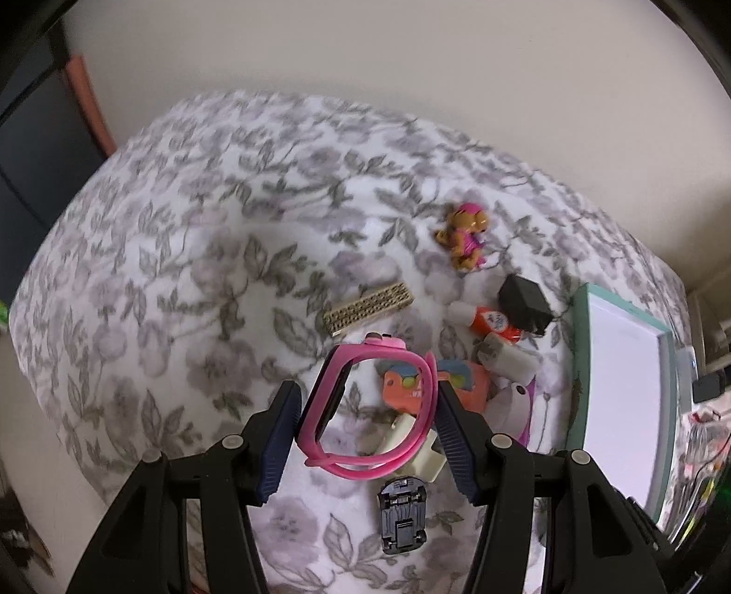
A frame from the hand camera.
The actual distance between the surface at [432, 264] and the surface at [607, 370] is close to 24.8 cm.
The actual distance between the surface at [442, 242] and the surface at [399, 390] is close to 16.4 cm.
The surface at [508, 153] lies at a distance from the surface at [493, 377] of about 36.9 cm.
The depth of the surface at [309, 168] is 33.8 cm.
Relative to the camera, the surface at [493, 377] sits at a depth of 23.6 cm.
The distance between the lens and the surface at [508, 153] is 38.9 cm.
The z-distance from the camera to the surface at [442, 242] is 29.1 cm.
